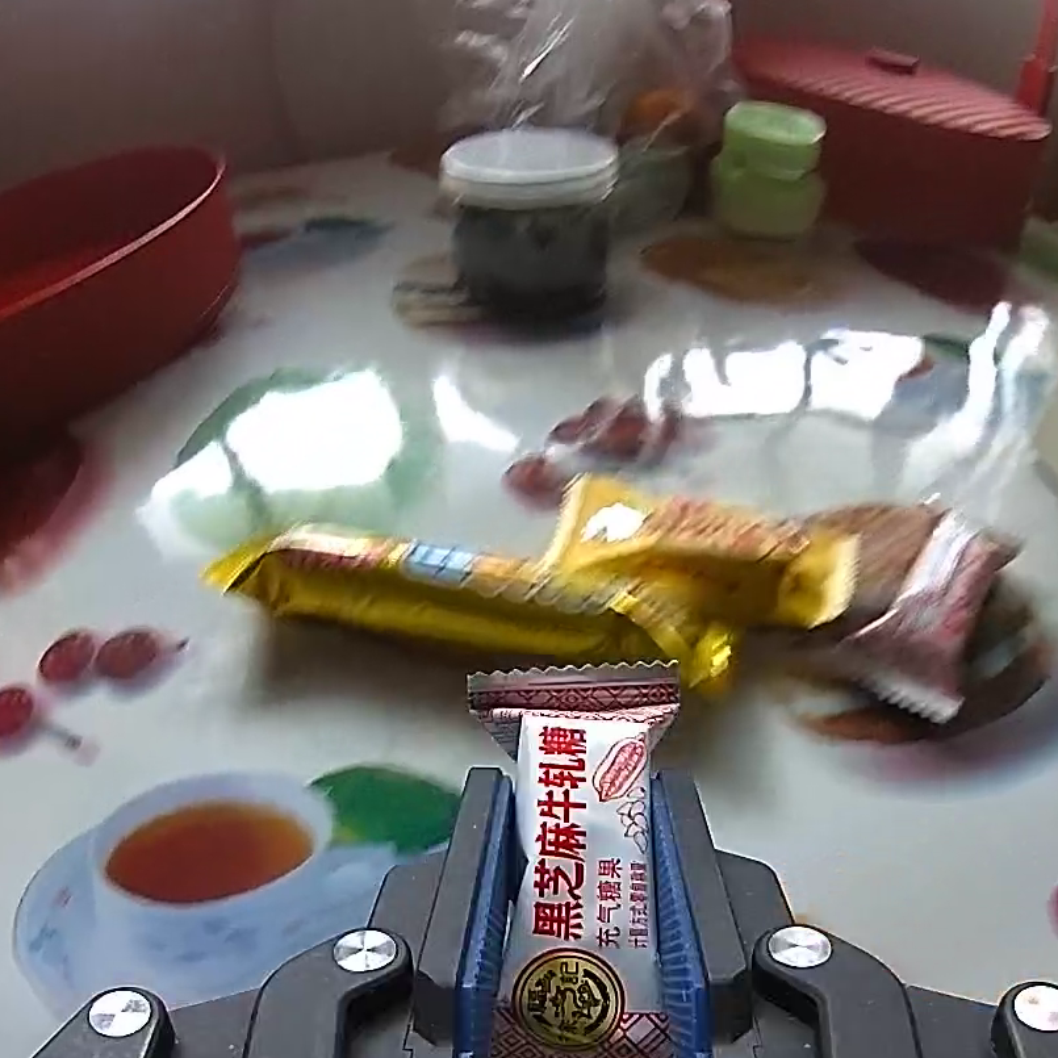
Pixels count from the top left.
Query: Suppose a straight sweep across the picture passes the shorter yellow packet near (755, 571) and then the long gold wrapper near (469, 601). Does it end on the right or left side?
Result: left
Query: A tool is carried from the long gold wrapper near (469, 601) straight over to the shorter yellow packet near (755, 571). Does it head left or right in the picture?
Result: right
